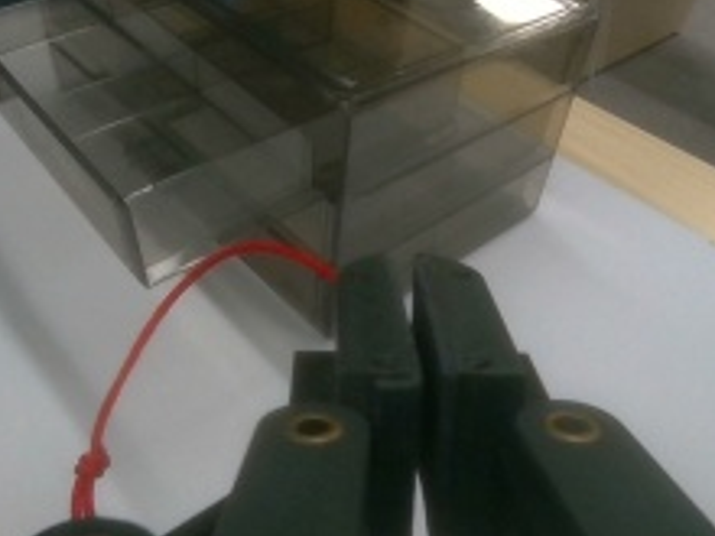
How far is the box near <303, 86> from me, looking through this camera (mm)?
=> It's 219 millimetres away.
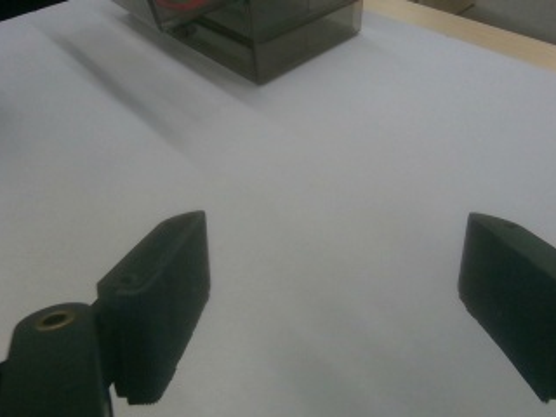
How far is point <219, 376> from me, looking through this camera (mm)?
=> It's 174 millimetres away.
